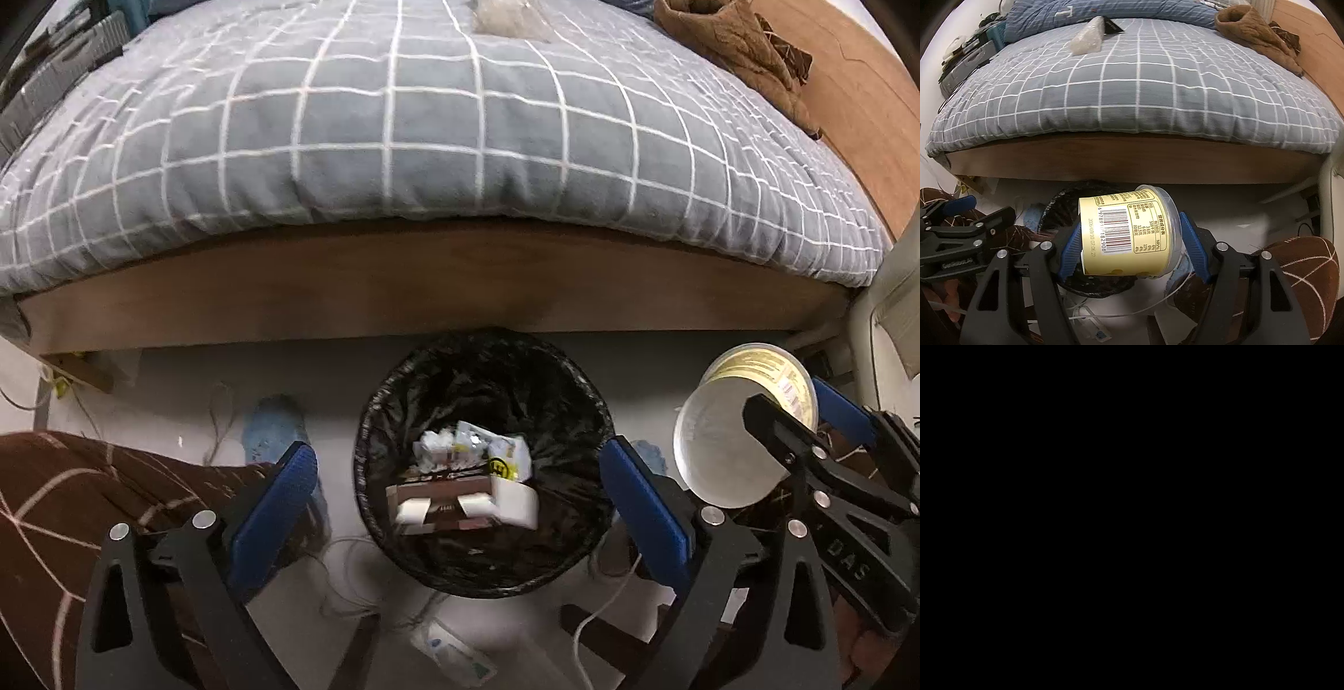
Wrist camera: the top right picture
Input: What's the camera depth reading for the yellow tub located at (x=1130, y=231), in centimetres? Number only.
Output: 9.7
Input: How far does pixel (x=1191, y=46) lie from the point of view of this shot, in centimetres? Number only.
Output: 28.6
Input: Camera-to-pixel (x=1156, y=153) range, in centimetres? Number only.
Output: 29.6
Input: Pixel (x=1066, y=70): less than 29 centimeters from camera?
Output: yep
Input: closest to cam between pixel (x=1151, y=67) and pixel (x=1168, y=269)?
Output: pixel (x=1168, y=269)
Input: Depth estimate for pixel (x=1101, y=155), please. Measure in centimetres. Number only.
Output: 30.8
